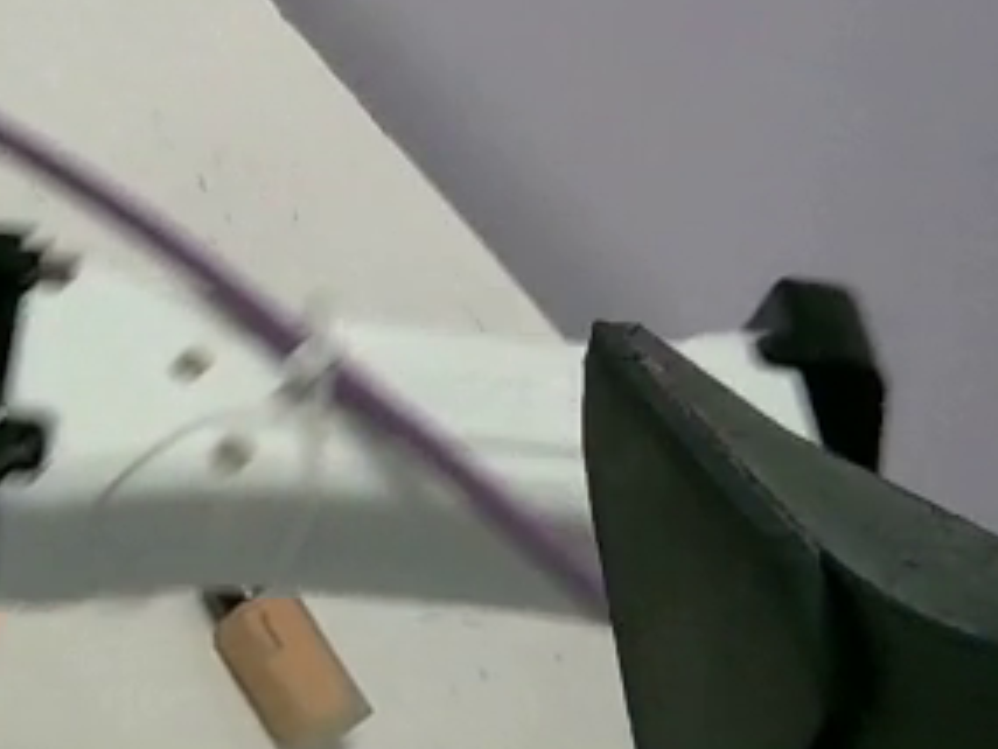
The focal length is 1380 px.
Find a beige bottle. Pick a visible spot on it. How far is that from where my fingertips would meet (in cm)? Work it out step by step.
Where the fingertips would meet: at (267, 347), depth: about 14.9 cm
Beige bottle: at (285, 670), depth: about 58.5 cm
Forward = object depth - fingertip depth = 58.5 - 14.9 = 43.6 cm
Right of the fingertips: about -0.8 cm
Down from the fingertips: about 18.7 cm
Distance = sqrt(forward^2 + right^2 + down^2) = sqrt(43.6^2 + (-0.8)^2 + 18.7^2) = 47.4 cm
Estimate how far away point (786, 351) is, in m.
0.328
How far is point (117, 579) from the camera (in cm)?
29.2
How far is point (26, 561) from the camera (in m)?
0.281
